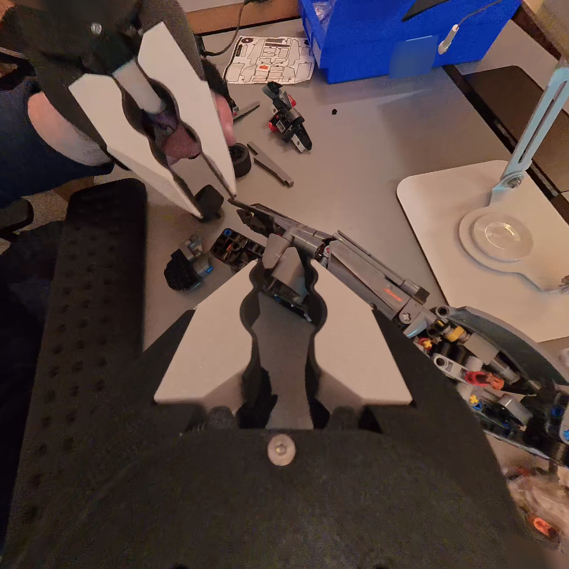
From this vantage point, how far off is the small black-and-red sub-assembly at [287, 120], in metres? 0.34
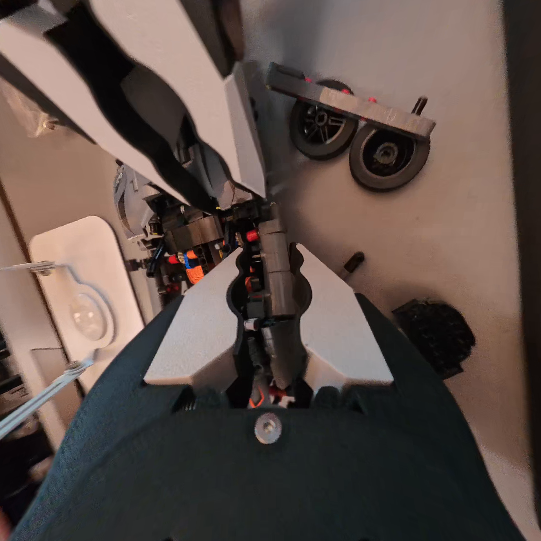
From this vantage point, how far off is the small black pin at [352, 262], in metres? 0.16
